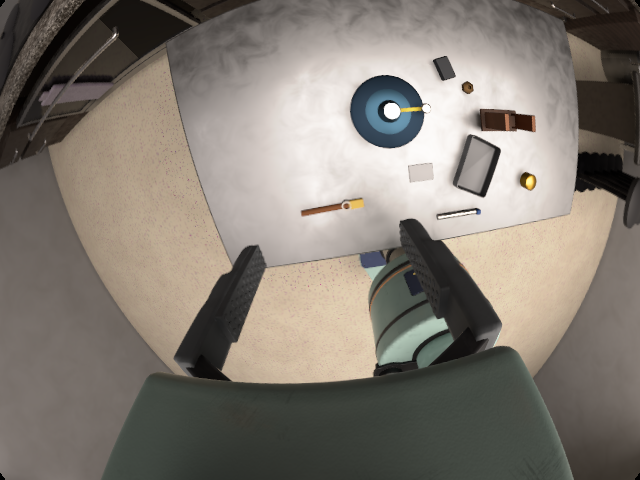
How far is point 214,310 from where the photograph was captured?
0.09m

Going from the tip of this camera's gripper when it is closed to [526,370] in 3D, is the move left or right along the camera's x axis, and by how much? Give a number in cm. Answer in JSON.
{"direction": "right", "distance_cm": 3.2}

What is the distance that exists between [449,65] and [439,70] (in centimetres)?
3.0

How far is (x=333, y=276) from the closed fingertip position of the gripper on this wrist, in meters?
1.56

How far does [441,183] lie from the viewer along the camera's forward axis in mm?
526

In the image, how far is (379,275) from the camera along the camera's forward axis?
2.220 feet

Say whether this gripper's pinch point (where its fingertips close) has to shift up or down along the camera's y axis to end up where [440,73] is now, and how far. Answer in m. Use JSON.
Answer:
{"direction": "up", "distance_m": 0.372}

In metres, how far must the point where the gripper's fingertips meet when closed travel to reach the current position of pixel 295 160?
0.43

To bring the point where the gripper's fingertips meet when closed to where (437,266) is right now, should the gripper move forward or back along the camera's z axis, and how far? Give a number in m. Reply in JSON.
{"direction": "back", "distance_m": 0.051}

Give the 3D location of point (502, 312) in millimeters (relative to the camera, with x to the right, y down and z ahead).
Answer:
(1845, 733, 1840)

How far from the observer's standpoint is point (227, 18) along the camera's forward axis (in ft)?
1.16

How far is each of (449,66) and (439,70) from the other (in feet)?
0.09

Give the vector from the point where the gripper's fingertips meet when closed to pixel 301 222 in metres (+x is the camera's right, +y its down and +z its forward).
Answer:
(-0.052, -0.046, 0.459)

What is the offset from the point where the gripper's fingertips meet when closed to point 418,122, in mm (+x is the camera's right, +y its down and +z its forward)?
(199, -246, 290)

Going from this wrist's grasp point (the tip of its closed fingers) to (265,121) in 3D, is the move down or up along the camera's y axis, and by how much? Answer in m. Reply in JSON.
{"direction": "up", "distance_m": 0.268}

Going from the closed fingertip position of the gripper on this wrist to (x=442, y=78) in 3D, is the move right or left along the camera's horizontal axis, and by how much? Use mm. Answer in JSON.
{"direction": "right", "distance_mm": 268}

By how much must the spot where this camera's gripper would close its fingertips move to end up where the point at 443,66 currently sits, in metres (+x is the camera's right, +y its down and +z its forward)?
(0.267, -0.385, 0.243)

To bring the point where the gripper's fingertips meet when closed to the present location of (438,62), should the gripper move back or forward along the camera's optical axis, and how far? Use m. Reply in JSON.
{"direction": "forward", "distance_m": 0.240}

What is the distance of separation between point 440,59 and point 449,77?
0.151 ft

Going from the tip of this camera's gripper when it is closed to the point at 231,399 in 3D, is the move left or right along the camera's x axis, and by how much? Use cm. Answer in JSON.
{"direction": "left", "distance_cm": 2.2}
